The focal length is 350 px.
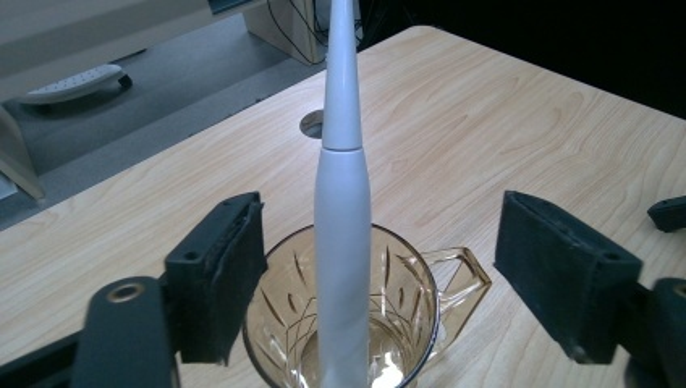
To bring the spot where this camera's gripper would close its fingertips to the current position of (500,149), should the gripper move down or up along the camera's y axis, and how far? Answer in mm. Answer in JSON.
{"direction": "up", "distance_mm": 49}

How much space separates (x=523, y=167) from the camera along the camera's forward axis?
0.308 m

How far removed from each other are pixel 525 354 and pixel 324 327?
136 millimetres

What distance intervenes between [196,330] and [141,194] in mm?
298

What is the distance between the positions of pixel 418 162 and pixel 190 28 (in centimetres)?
117.4

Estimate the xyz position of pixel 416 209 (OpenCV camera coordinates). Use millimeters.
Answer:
(60, 12, 287)

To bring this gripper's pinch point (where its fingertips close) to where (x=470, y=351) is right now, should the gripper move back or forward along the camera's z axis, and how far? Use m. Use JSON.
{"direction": "forward", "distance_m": 0.099}

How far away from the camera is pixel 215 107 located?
55.80 inches

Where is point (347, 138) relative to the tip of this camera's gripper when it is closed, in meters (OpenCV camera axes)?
(-0.008, -0.028, 0.014)

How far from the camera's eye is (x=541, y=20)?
0.916 meters

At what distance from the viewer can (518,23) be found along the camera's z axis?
38.79 inches

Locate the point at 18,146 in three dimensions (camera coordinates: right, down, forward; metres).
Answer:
(-1.191, -0.176, 1.279)

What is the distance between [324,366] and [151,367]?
0.414 feet

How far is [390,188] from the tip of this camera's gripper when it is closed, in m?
0.193

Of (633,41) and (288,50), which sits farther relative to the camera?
(288,50)

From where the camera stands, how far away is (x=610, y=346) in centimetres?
7.0

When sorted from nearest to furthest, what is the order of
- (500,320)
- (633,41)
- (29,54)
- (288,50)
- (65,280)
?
1. (500,320)
2. (65,280)
3. (633,41)
4. (29,54)
5. (288,50)

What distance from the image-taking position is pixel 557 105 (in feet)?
1.181

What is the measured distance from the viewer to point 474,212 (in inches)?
11.05

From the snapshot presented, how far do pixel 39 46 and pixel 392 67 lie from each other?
107.3 centimetres

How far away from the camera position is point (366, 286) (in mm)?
147

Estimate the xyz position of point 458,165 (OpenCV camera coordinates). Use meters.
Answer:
(0.104, -0.026, 0.315)

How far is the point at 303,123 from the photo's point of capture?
0.372 m

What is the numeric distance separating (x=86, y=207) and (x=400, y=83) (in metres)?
0.343

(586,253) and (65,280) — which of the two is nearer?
(586,253)

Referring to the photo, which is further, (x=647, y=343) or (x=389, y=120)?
(x=389, y=120)

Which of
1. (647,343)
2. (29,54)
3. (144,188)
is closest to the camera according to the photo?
(647,343)
